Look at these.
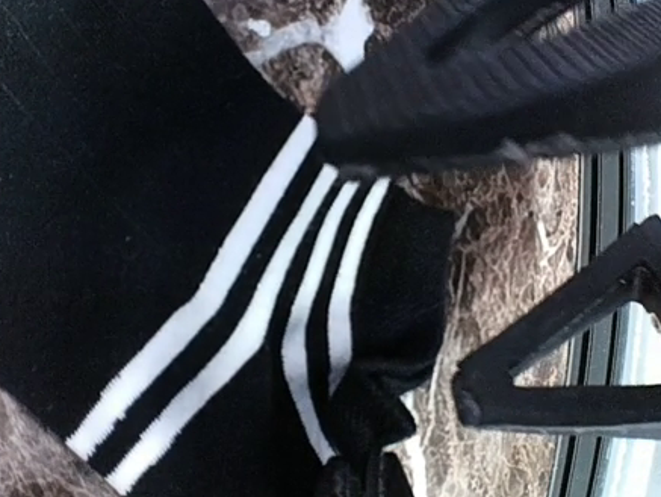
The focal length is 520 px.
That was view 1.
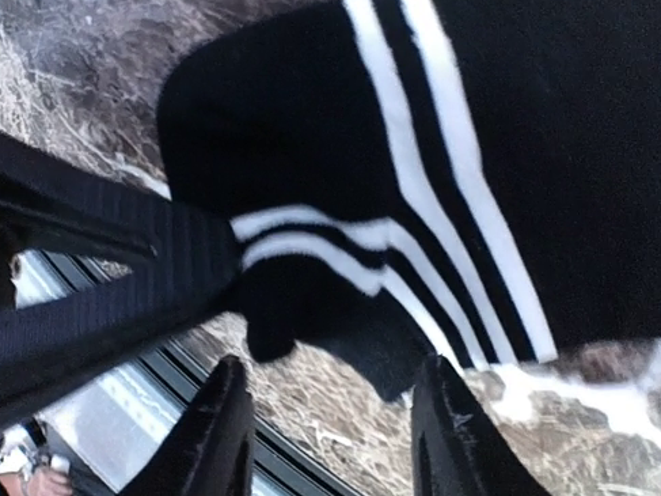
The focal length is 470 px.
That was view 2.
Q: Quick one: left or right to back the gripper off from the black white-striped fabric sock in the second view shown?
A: left
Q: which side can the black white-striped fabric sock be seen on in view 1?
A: left
